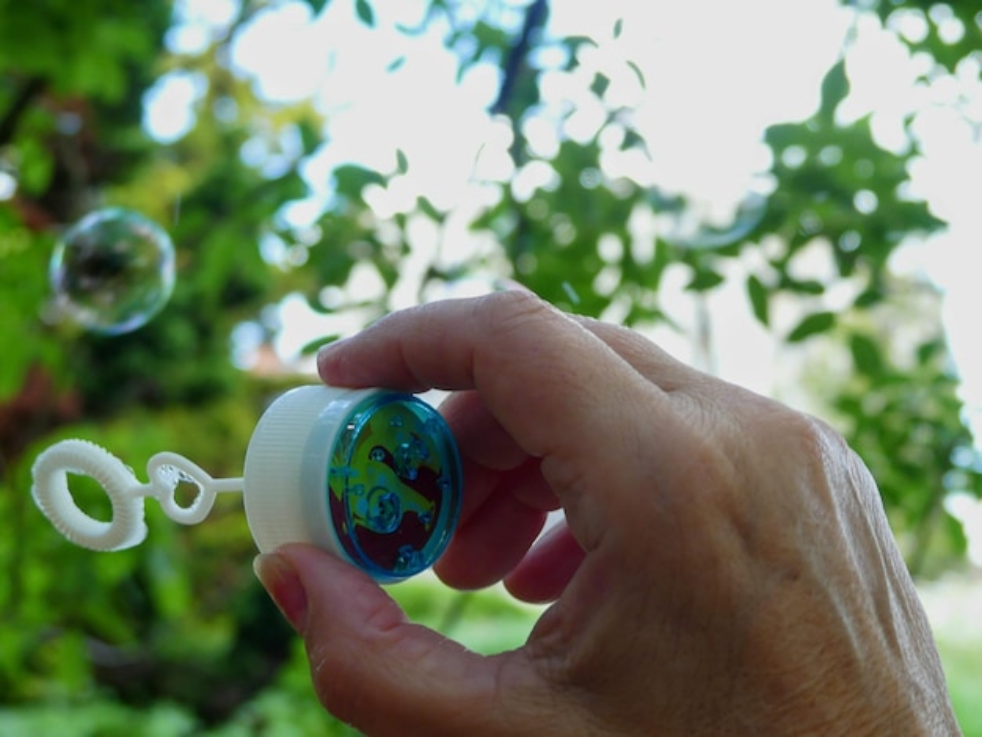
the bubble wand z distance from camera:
309 mm
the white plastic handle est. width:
19 mm
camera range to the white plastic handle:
326 mm
